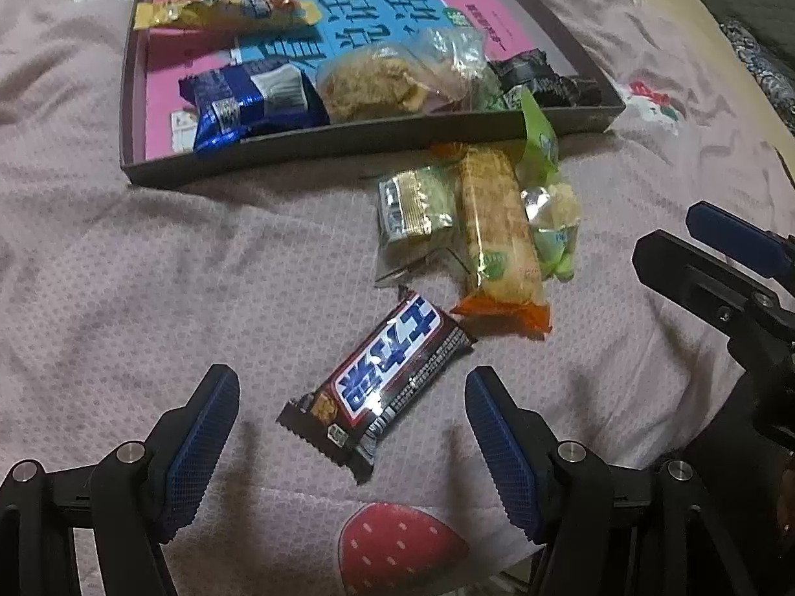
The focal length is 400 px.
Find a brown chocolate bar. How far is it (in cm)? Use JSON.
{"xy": [380, 381], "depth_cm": 14.2}
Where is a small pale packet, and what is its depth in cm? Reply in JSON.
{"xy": [413, 209], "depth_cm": 16.7}
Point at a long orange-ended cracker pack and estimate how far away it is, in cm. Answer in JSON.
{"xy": [497, 239], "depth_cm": 16.3}
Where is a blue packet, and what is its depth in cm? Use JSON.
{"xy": [251, 103], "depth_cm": 15.4}
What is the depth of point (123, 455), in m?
0.069
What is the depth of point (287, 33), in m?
0.226
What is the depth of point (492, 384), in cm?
10.3
